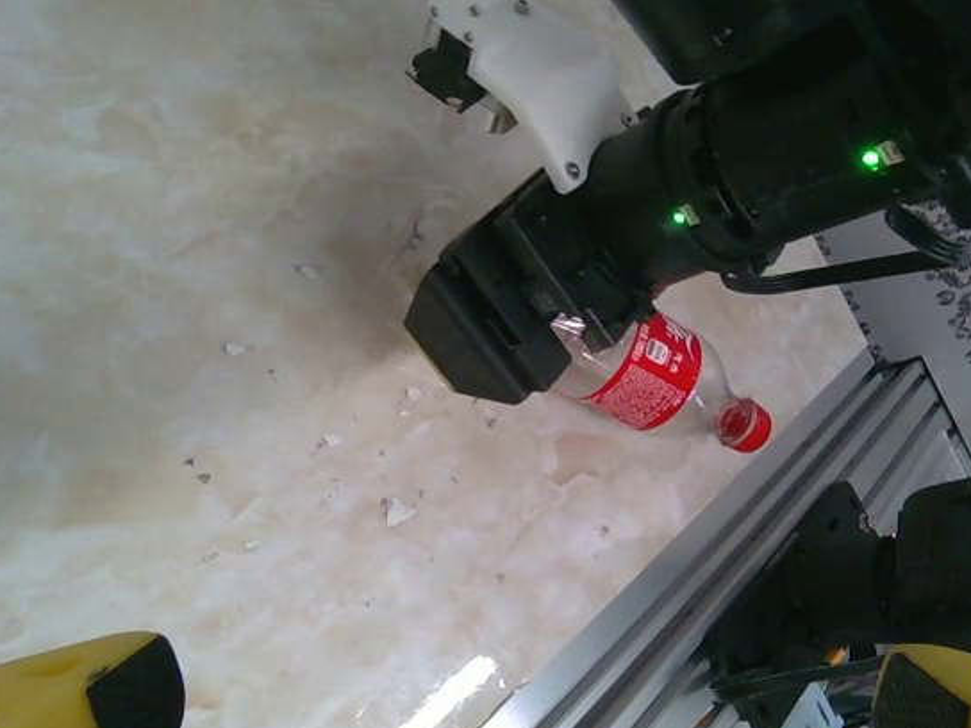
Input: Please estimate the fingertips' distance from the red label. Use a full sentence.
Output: The straight-line distance between the gripper tips and the red label is 10.6 in.
